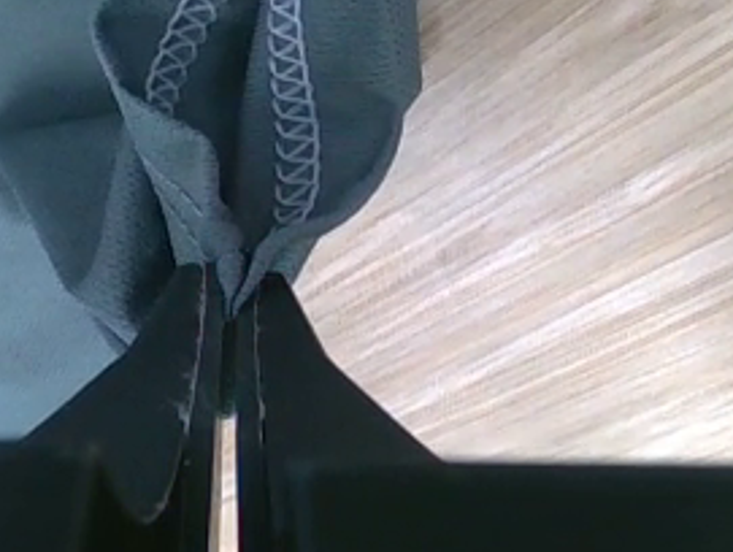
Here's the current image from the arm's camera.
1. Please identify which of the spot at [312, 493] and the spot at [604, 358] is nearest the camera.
The spot at [312, 493]
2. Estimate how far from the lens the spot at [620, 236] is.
18.3 cm
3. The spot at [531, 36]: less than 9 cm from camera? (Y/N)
N
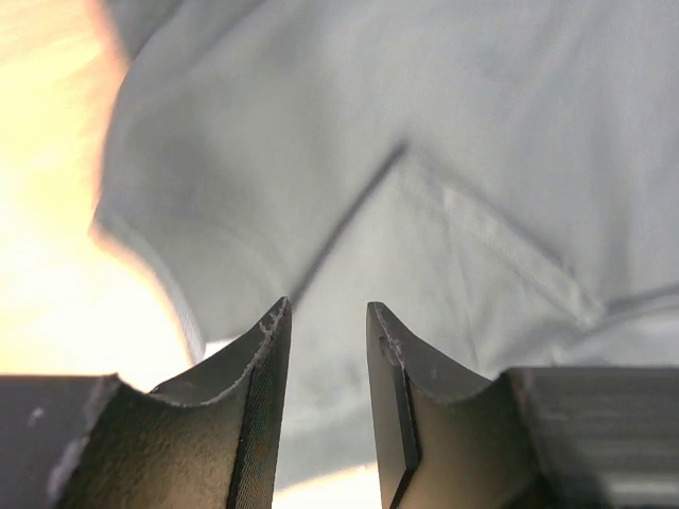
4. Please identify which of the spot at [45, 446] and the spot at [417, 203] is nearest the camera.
The spot at [45, 446]
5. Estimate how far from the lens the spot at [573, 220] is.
24.2 cm
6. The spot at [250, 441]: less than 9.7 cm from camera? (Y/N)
Y
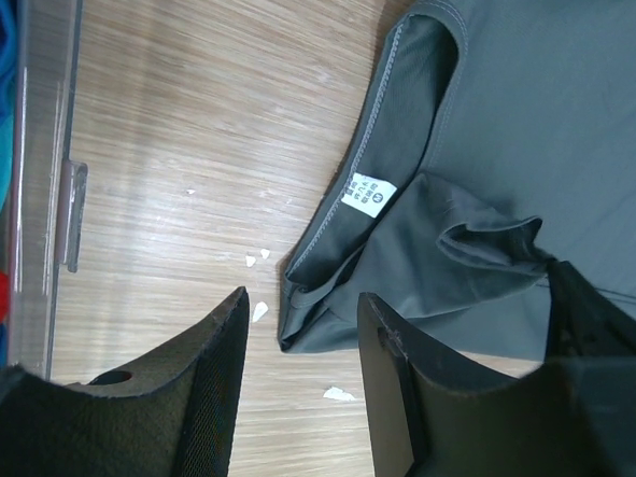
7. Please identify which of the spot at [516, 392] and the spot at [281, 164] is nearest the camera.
The spot at [516, 392]
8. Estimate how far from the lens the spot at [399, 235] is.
29.7 cm
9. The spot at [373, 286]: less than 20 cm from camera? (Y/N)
N
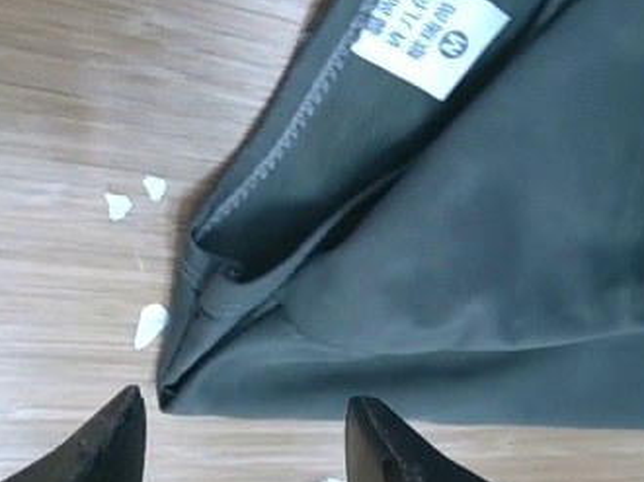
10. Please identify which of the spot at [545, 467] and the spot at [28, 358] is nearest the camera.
The spot at [28, 358]
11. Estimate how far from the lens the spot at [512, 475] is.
33.7 cm
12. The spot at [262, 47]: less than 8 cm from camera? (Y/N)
N
